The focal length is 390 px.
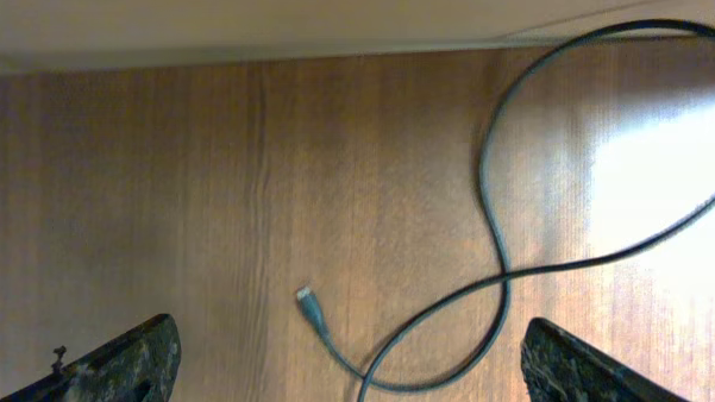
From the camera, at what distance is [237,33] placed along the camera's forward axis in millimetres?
318

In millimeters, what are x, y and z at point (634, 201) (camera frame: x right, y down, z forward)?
(217, 0, 304)

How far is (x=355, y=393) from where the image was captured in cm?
34.8

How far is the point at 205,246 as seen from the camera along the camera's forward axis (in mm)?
378

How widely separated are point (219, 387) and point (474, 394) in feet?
0.787

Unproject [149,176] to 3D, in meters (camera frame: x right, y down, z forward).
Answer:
(-0.213, -0.025, 0.391)

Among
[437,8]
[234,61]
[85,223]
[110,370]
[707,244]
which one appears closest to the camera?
[110,370]

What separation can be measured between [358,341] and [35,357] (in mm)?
373

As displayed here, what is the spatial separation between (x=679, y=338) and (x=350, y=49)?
1.155 feet

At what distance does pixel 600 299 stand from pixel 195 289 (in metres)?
0.362

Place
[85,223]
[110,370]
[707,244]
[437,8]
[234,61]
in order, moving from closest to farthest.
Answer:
[110,370]
[437,8]
[707,244]
[234,61]
[85,223]

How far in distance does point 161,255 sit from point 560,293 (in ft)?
1.223

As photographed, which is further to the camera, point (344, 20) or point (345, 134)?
point (345, 134)

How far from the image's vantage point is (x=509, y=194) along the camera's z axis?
32.2 cm

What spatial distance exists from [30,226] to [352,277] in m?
0.373

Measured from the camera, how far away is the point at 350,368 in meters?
0.348

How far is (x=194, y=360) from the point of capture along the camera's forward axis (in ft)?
1.247

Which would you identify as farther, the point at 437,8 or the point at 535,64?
the point at 535,64

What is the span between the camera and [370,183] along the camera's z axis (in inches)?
13.56

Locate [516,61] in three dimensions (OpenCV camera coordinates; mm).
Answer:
(131, -115, 320)

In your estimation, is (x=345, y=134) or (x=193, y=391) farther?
(x=193, y=391)

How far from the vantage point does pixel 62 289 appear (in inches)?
16.33

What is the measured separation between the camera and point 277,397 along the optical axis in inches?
14.27
